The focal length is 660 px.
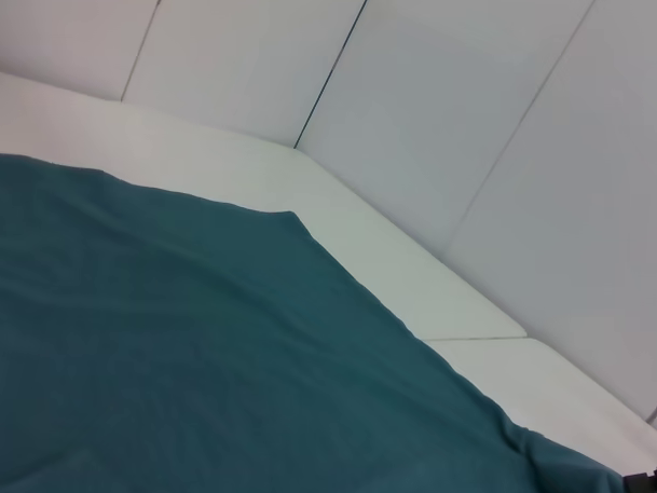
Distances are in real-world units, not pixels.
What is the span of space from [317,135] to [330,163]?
0.208 ft

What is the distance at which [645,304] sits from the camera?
2.781 feet

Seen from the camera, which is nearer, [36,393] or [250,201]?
[36,393]

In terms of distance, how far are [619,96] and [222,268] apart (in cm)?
58.6

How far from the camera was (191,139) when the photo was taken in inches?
38.69

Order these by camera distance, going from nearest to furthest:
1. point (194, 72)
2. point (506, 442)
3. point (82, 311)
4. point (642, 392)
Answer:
point (82, 311) → point (506, 442) → point (642, 392) → point (194, 72)

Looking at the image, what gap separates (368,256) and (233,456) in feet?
1.705

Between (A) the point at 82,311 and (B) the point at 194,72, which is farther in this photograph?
(B) the point at 194,72

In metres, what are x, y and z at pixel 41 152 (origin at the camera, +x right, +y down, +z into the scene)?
(-0.297, -0.097, 0.683)

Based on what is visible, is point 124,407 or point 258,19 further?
point 258,19

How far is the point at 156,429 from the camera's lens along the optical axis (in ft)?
1.302

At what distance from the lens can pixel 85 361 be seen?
1.381 ft

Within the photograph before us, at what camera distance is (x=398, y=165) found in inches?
44.15

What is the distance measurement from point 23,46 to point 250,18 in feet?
1.133

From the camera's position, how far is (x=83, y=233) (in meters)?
0.569

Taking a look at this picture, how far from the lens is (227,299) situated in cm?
58.7

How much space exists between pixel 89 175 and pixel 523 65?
63.4cm

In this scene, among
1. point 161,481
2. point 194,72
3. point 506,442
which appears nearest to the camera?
point 161,481

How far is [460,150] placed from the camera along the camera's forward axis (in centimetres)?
104.2

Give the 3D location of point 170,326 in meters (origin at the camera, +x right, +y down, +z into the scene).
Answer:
(-0.121, 0.061, 0.504)

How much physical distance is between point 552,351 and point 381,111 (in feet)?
1.618

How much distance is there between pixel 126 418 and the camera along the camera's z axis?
39.3 centimetres

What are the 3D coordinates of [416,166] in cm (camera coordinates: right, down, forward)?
(14.7, -13.3, 109.6)
